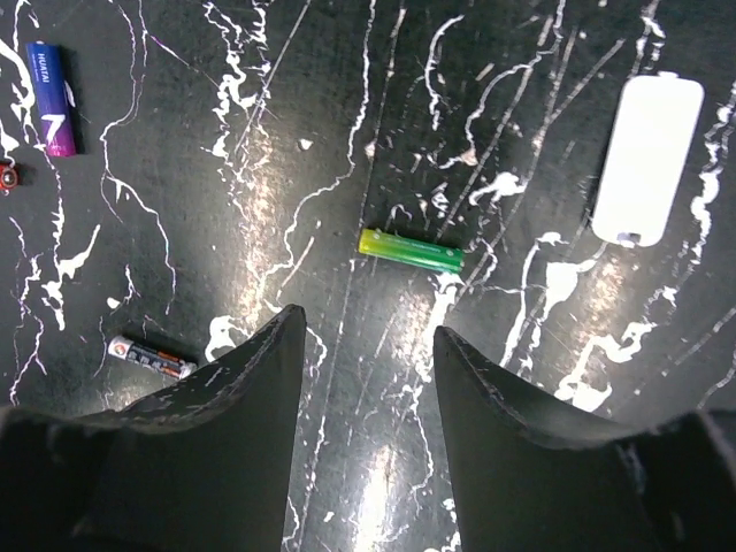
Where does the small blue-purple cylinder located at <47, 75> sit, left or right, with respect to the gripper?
Left.
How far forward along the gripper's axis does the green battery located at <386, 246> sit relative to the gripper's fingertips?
5.0 centimetres.
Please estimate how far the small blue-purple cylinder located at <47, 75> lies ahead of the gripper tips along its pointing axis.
9.6 centimetres.
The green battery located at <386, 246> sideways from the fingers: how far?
Right 0.8 centimetres.
